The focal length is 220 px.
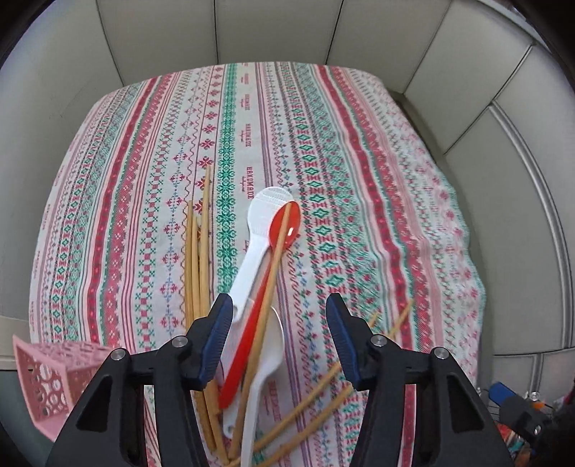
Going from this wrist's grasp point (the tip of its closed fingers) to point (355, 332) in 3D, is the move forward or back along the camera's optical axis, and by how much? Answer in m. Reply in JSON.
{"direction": "back", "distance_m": 0.045}

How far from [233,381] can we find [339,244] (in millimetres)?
156

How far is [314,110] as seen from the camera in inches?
10.65

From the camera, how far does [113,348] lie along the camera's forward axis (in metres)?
0.149

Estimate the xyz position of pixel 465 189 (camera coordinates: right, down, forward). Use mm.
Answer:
(649, -188, 553)

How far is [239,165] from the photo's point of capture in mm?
230

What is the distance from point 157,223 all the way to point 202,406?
0.180 meters

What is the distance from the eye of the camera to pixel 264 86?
0.282 metres

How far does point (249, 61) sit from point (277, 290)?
828 mm

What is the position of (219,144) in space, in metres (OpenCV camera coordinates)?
(-0.072, -0.117, 0.237)

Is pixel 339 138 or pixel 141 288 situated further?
pixel 339 138

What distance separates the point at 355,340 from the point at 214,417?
5.95 inches

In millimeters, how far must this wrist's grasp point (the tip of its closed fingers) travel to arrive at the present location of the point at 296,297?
58

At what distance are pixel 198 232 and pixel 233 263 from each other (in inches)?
1.79

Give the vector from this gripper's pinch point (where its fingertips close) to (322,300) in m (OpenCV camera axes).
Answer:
(0.037, 0.016, 0.057)

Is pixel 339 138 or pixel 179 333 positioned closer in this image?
pixel 179 333

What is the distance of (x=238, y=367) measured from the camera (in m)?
0.150

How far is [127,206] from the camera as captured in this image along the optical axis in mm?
203

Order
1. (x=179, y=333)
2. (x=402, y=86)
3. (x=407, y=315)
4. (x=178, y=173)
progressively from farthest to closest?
(x=402, y=86) > (x=178, y=173) > (x=407, y=315) > (x=179, y=333)

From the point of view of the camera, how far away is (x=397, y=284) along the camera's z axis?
197 millimetres

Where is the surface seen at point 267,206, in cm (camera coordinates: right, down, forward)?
(-1.2, -3.6, 21.4)

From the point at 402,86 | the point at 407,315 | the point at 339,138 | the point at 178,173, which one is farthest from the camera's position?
the point at 402,86

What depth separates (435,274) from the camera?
8.08 inches

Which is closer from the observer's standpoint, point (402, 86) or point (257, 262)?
point (257, 262)

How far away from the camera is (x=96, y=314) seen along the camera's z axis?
15.6 cm

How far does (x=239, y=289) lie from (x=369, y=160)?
8.48 inches

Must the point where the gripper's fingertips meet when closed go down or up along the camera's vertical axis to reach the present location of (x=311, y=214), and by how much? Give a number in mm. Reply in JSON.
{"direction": "up", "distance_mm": 62}
